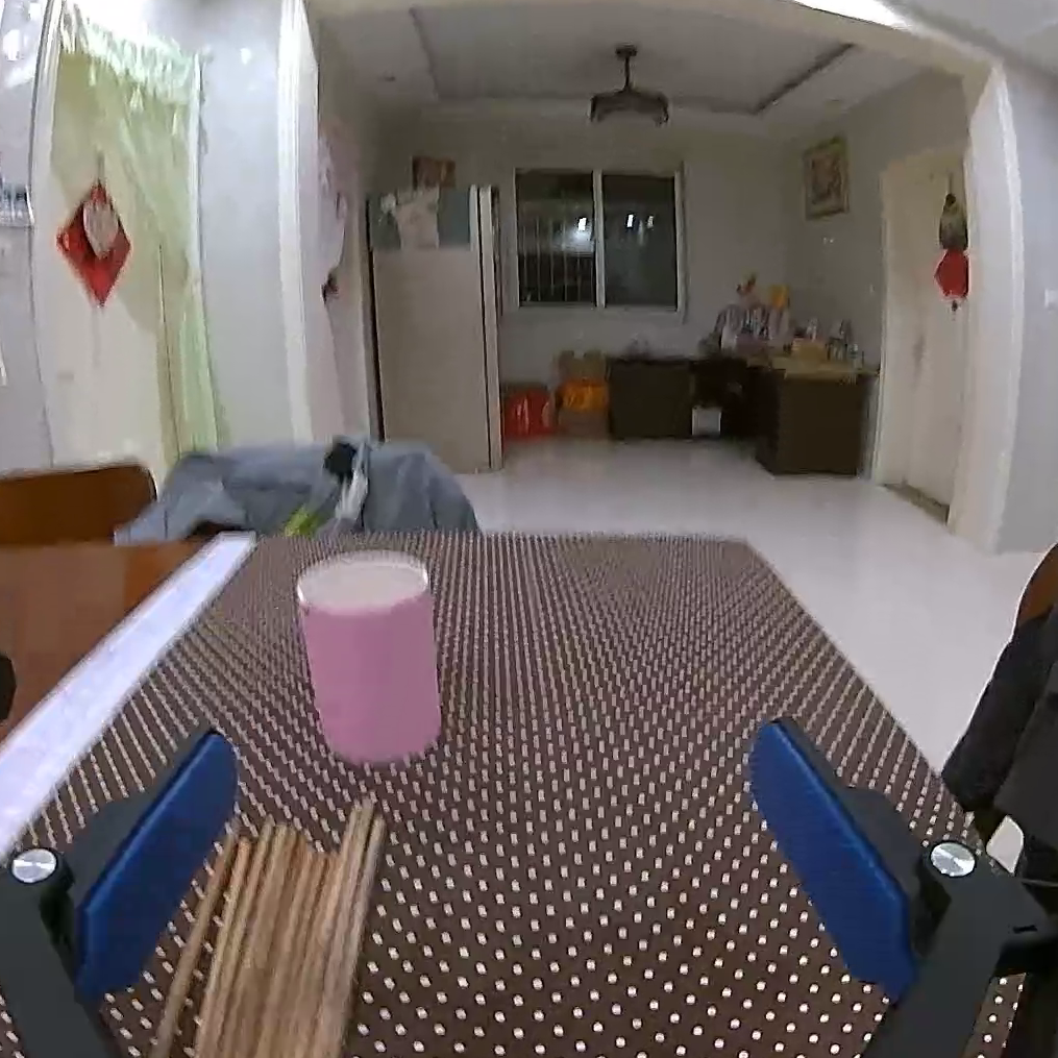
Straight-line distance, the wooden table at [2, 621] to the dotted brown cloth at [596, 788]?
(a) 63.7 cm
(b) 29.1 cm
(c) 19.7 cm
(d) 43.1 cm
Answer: a
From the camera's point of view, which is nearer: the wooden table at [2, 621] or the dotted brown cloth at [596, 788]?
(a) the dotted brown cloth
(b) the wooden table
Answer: a
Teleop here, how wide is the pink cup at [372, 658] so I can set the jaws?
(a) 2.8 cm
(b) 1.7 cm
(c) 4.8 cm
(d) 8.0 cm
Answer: d
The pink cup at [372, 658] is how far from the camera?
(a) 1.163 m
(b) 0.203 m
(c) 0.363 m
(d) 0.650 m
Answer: c
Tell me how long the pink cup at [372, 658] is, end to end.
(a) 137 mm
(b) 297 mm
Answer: a
